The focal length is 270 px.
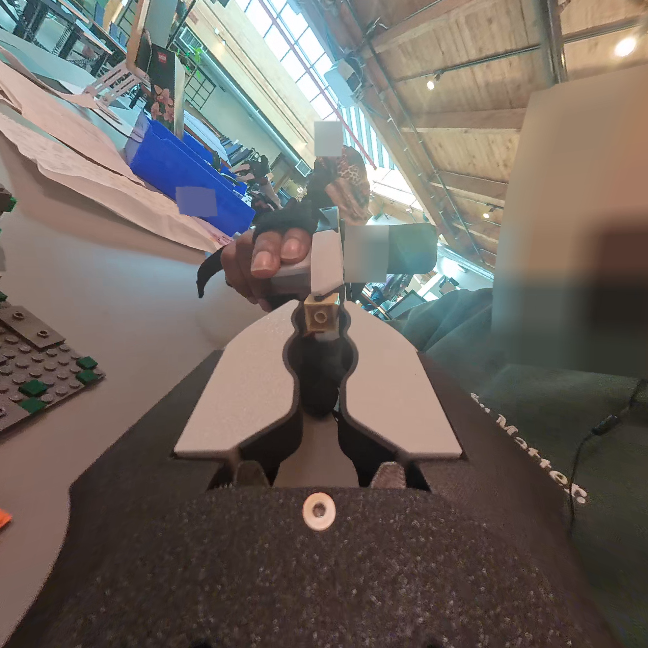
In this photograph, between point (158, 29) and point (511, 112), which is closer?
point (158, 29)

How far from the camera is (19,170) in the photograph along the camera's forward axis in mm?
280

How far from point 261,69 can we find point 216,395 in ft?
22.472

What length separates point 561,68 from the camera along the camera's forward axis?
2.187 meters

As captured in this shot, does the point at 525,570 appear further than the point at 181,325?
No

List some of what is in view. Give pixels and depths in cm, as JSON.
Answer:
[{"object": "small tan brick", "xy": [320, 316], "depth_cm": 13.6}]

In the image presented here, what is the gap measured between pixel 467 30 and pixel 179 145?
3.818 metres

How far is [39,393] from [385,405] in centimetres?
18.2

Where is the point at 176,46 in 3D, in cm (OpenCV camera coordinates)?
(-255.9, -480.5, 470.1)

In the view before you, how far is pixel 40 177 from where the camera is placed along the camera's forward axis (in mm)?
296

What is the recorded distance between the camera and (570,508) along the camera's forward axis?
0.213 metres

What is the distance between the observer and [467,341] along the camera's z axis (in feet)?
1.178

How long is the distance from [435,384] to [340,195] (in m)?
0.330

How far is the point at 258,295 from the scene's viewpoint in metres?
0.224

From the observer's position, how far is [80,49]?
3.644m

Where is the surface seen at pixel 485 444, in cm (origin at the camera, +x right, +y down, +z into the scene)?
(3.9, 2.9, 6.5)

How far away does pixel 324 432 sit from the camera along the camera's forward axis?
1.081 feet
